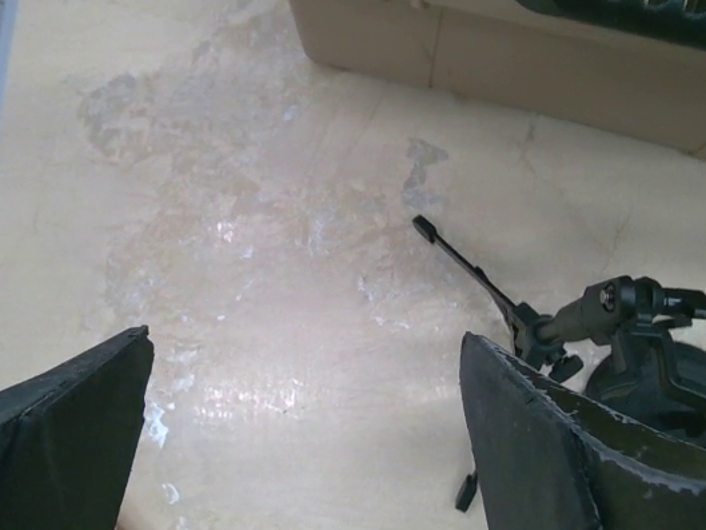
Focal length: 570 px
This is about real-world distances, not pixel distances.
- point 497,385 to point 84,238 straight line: 401 mm.
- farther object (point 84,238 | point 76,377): Point 84,238.
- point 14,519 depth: 82 mm.
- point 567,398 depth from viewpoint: 102 mm.
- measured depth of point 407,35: 373 mm.
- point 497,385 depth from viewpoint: 116 mm.
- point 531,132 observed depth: 438 mm.
